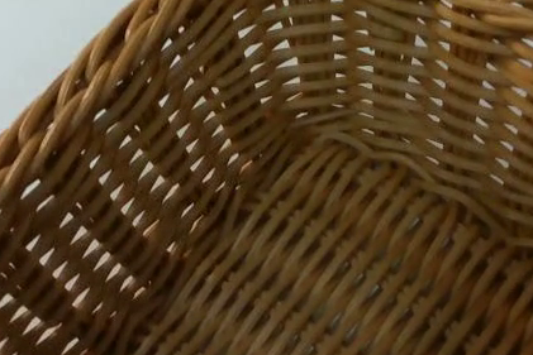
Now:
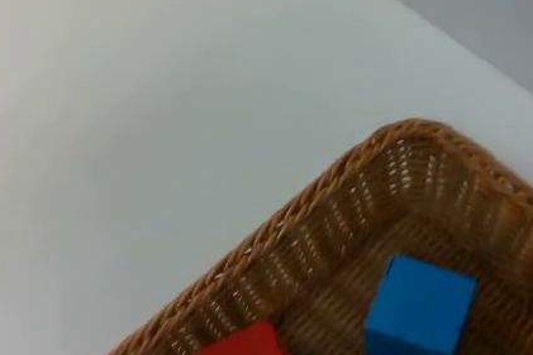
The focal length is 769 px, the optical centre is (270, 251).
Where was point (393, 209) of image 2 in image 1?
[271, 136]
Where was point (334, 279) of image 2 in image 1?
[164, 313]
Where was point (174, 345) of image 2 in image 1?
out of view
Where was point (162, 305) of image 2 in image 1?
out of view
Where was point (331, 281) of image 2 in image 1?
[155, 318]
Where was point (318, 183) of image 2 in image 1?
[61, 86]
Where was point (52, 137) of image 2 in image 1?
out of view
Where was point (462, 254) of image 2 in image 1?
[440, 209]
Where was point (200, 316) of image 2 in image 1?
out of view
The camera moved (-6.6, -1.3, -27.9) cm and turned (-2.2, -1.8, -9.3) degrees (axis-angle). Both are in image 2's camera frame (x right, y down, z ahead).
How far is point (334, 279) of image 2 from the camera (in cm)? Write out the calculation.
Match in image 1: (164, 313)
Lens distortion: small
Without the rotation = (164, 313) rotated by (2.2, 1.8, 9.3) degrees = (182, 267)
Parallax in x = 182 - 334 = -152 px
Pixels from centre = 182 - 270 = -88 px
Depth = (focal length * move right - pixels from centre * move ahead) / parallax = (769 * (-6.6) - (-88) * (-27.9)) / (-152) = (-5075.4 - 2455.2) / (-152) = -7530.6 / (-152) = 49.5 cm
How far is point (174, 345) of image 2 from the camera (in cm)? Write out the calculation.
Match in image 1: out of view, so can't triangulate
Depth by eye ≈ 45.1 cm
